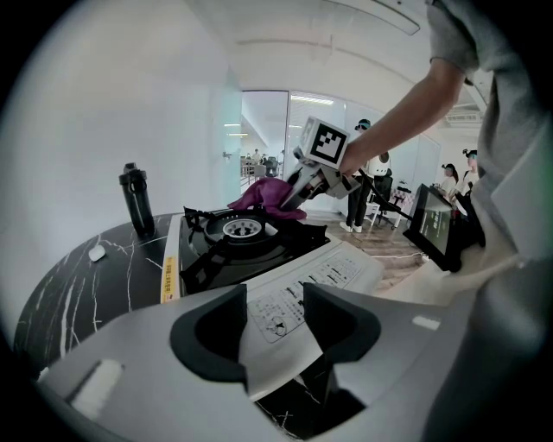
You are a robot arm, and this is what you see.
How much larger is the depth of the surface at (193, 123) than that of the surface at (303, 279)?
Estimated 34.8 in.

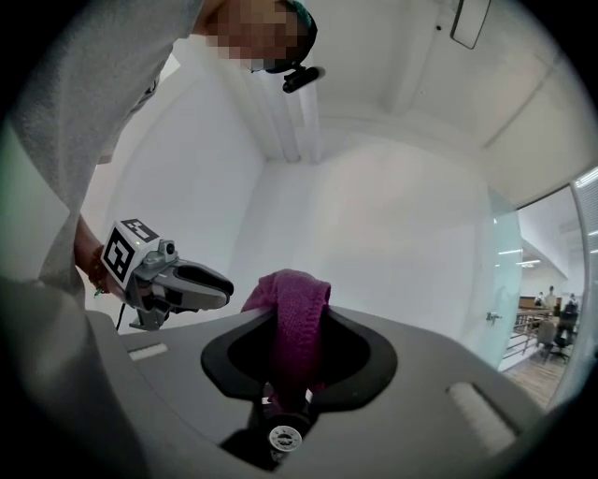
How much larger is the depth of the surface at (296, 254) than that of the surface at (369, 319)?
Estimated 40.2 in.

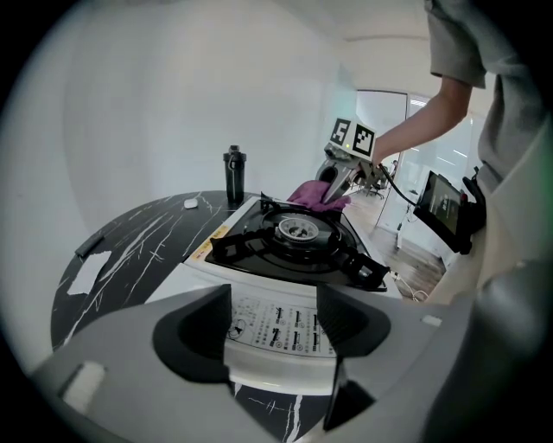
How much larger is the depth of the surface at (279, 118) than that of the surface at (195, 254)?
Estimated 33.8 in.

